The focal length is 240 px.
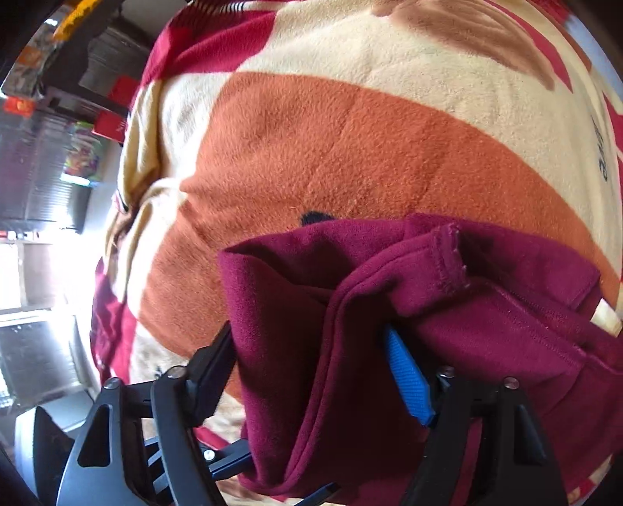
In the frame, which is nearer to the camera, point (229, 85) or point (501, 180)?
point (501, 180)

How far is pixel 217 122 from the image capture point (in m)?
0.136

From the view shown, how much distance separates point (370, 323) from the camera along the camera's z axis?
9.6 cm

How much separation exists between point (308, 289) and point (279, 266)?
0.053ft

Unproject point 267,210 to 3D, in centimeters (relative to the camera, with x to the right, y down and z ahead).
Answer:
(-2.7, -3.0, 14.0)

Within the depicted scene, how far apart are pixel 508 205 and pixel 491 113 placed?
0.049 metres

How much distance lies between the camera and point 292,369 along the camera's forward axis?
9.1 centimetres

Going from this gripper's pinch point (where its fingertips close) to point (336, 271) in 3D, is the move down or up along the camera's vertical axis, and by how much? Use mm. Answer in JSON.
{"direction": "up", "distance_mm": 32}

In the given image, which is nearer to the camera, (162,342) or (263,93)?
(263,93)

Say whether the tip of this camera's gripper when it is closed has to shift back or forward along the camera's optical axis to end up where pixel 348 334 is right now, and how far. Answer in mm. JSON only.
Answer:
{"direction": "back", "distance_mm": 38}

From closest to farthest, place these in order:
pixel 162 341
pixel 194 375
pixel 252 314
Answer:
pixel 194 375 → pixel 252 314 → pixel 162 341

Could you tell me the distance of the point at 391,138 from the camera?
100 millimetres

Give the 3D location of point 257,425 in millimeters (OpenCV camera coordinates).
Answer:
(-23, 70, 84)

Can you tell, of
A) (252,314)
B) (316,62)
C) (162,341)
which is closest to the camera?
(252,314)

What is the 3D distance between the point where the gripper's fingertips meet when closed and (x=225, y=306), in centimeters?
7.1

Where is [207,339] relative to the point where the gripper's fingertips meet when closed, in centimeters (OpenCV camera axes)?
(-8.3, 2.4, 4.0)

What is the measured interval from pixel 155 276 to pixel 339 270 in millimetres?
160

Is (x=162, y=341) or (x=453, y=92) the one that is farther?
(x=162, y=341)

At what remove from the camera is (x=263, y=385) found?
0.277 feet

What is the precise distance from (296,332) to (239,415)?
5.85 inches

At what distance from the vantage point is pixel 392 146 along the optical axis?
10.0 centimetres

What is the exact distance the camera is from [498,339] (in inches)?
3.18

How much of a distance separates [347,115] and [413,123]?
34 mm

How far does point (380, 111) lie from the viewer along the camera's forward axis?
10.0 centimetres

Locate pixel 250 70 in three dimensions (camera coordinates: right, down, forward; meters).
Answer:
(-0.043, -0.134, 0.124)

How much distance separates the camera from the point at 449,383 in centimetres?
6.1

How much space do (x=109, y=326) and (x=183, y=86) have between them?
0.898 ft
